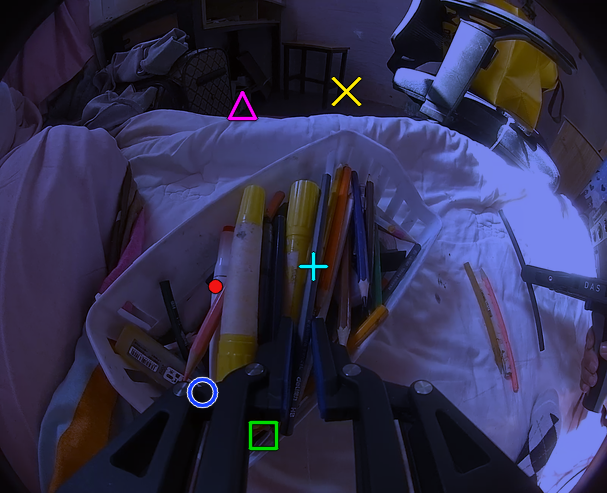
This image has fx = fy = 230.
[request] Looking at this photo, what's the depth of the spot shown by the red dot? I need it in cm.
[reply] 13.3 centimeters
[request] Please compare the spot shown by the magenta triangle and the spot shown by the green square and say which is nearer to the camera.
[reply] the spot shown by the green square
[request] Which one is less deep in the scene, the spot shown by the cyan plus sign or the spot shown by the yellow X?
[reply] the spot shown by the cyan plus sign
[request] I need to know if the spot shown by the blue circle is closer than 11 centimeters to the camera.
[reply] yes
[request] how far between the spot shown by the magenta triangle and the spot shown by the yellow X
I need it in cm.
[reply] 74.2 centimeters
